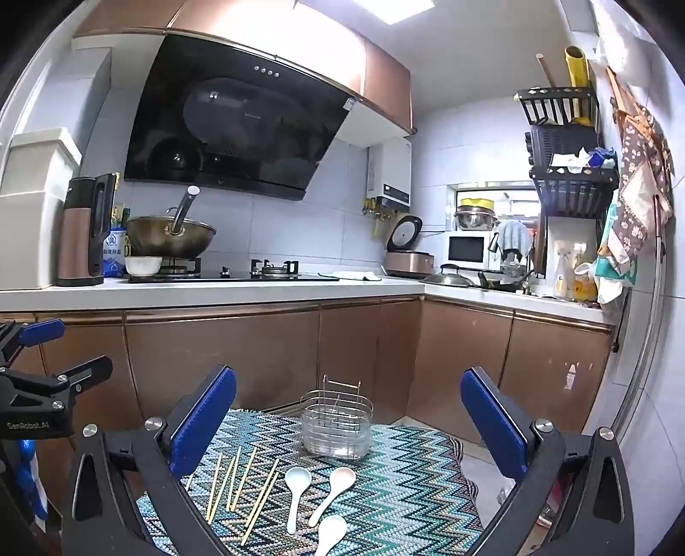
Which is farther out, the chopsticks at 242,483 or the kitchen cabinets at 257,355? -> It would be the kitchen cabinets.
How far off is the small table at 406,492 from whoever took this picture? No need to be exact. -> It's about 39 centimetres away.
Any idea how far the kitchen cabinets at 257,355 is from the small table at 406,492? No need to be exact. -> They're about 51 centimetres apart.
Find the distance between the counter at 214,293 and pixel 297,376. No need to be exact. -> They're about 37 centimetres apart.
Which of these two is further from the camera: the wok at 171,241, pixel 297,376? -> Pixel 297,376 lies farther out.
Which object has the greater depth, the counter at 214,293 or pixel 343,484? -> The counter at 214,293, I'd say.
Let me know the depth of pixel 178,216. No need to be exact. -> Depth: 54 centimetres.
